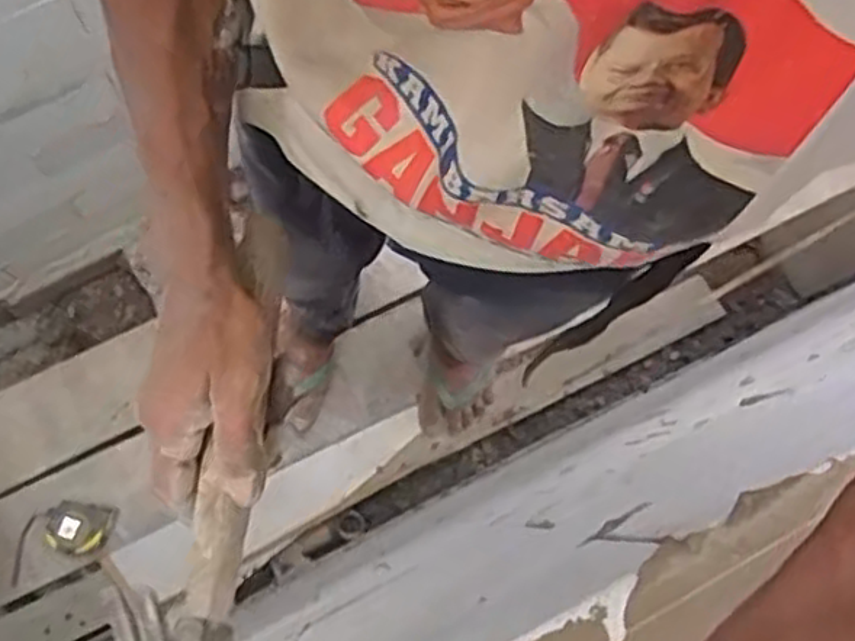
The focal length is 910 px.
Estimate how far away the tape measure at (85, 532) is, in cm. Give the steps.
Endpoints: (43, 527), (115, 526)
True size ≈ 11.2 cm
Apparent size = √((115 − 43)² + (527 − 526)²) = 72 px
Depth = focal length × true size ÷ apparent size = 910 × 11.2 ÷ 72 = 141.6 cm
